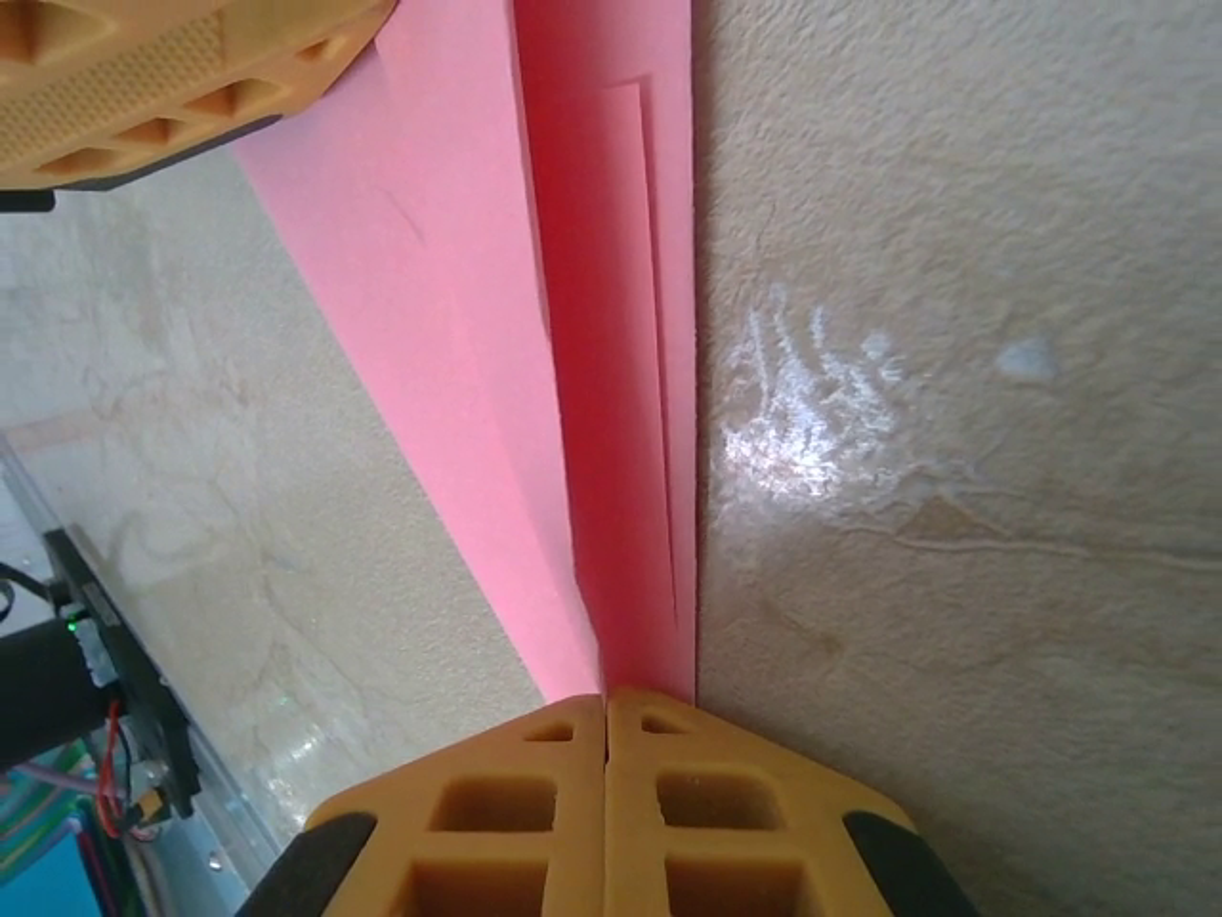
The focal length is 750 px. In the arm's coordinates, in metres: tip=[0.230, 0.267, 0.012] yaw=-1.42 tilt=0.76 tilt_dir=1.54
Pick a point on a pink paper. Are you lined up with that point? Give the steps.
Pink paper: at (405, 228)
Going straight down, the gripper lands at: (634, 709)
Offset right in the image ≈ -0.040 m
Offset up in the image ≈ 0.059 m
Image right, in the arm's axes = (cos(yaw), sin(yaw)) = (cos(-1.42), sin(-1.42)) = (0.150, -0.989)
Image up, in the arm's axes = (-sin(yaw), cos(yaw)) = (0.989, 0.150)
Move = offset right × image right + offset up × image up = -0.040 × (0.150, -0.989) + 0.059 × (0.989, 0.150) = (0.052, 0.048) m
Target = tip + move = (0.230, 0.267) + (0.052, 0.048) = (0.282, 0.315) m
Distance to move = √(0.052² + 0.048²) = 0.071 m
Lined up (within 0.02 m)? 0.071 ≥ 0.02, so no
